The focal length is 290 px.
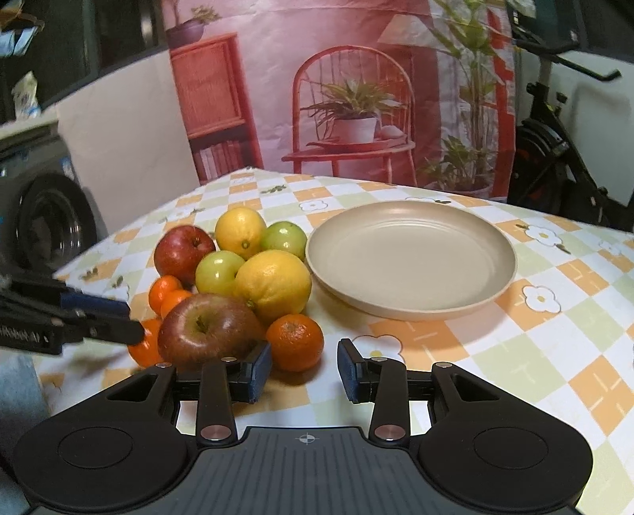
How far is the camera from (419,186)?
0.999 meters

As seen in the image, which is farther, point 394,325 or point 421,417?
point 394,325

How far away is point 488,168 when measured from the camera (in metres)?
0.975

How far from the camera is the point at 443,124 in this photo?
871 mm

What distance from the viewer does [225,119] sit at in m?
0.780

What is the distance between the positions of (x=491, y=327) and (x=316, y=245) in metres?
0.173

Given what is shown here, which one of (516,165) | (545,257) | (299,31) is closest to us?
(545,257)

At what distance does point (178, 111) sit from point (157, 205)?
430 mm

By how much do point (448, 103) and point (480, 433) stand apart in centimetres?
111.8

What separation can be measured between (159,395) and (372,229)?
0.290 metres

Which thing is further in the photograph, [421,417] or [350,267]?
[350,267]

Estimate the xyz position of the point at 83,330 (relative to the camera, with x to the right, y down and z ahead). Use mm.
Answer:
(-131, 32, 139)

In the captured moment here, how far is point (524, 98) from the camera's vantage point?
826 mm

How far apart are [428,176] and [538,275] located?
874 mm

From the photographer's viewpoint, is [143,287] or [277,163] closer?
[143,287]

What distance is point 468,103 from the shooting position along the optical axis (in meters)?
0.827

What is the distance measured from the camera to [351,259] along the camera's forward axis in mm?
284

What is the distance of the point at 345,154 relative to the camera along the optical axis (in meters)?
0.906

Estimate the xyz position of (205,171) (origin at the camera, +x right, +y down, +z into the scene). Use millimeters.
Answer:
(-311, -331, 859)

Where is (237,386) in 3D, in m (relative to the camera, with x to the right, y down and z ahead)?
(-0.022, 0.037, 0.094)

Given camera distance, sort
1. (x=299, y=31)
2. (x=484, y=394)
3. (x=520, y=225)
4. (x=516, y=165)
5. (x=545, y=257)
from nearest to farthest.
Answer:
(x=484, y=394) < (x=545, y=257) < (x=520, y=225) < (x=299, y=31) < (x=516, y=165)

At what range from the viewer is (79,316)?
13.7cm

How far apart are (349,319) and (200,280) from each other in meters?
0.125
